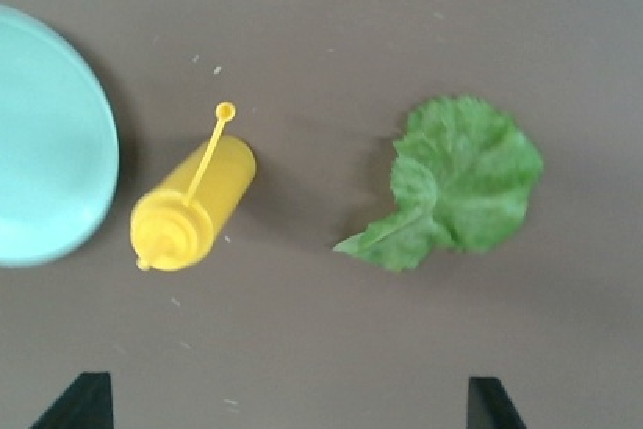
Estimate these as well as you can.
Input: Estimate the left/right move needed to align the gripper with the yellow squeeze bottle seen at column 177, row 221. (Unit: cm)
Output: 7.4cm left, approximately.
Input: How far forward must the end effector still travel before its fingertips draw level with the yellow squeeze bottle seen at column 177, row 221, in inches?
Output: I'd say 6.7in.
